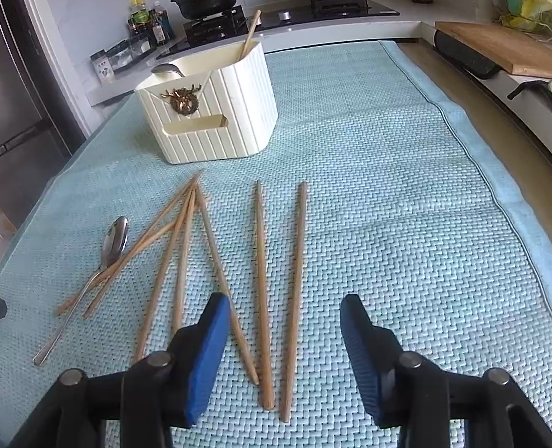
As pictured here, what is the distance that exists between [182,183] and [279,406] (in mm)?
300

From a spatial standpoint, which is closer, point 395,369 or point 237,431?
point 395,369

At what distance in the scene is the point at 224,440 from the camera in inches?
6.60

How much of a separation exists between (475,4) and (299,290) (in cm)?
96.5

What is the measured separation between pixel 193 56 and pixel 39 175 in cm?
105.4

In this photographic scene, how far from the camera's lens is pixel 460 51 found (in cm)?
42.9

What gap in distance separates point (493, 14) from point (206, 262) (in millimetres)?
1002

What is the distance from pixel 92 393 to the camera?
0.208 feet

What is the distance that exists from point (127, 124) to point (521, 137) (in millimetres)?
755

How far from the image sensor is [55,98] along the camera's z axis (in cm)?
74.7

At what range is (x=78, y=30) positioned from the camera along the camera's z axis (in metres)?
0.721

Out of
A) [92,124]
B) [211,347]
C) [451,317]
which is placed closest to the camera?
[211,347]

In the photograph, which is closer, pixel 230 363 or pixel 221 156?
pixel 230 363

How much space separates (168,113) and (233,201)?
6.00 inches

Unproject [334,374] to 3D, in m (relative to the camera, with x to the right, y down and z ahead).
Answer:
(0.039, 0.103, 0.189)

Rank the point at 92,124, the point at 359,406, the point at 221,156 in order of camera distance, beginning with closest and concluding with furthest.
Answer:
the point at 359,406
the point at 221,156
the point at 92,124

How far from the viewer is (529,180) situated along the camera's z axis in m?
0.258

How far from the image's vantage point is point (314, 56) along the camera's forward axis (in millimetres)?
644

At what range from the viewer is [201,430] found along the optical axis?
17.5 centimetres

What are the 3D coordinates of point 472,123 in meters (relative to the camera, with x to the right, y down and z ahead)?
(0.274, -0.139, 0.348)

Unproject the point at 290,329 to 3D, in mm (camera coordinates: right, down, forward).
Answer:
(10, 79, 219)

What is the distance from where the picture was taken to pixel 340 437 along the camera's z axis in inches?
6.15

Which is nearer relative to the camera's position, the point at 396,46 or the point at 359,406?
the point at 359,406
